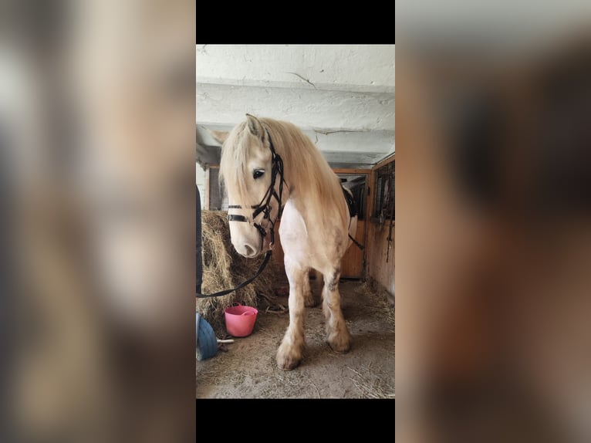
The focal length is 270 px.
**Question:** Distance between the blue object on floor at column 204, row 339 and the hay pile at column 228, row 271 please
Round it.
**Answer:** roughly 0.5 metres

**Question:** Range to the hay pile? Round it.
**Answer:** roughly 2.0 metres

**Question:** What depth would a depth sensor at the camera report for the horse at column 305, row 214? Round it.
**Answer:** roughly 2.1 metres

